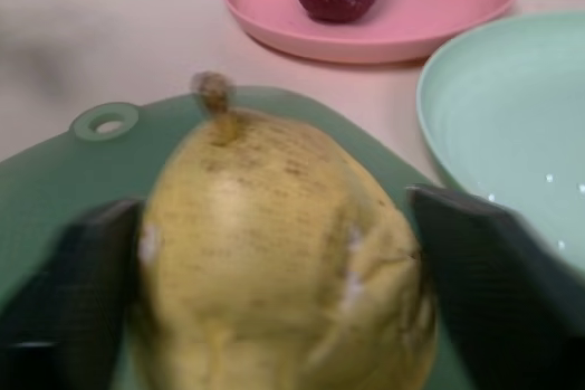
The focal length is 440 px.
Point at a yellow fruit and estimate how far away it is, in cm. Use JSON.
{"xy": [281, 272], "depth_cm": 6.9}
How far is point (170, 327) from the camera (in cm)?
7.5
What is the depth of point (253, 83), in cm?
25.9
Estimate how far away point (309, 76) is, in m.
0.26
